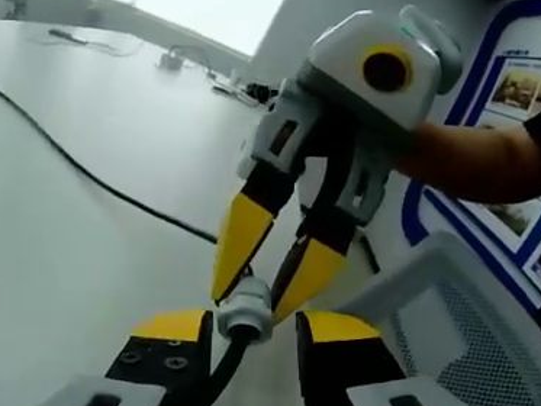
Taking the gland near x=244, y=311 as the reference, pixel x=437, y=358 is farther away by 0.091 m.
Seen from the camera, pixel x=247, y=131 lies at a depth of 0.858 m.
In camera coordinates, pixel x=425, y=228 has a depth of 1.970 m.
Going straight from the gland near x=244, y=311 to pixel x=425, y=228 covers 2.164 m.
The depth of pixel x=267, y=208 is 0.147 m.
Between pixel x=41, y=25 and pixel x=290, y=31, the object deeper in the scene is pixel x=290, y=31.
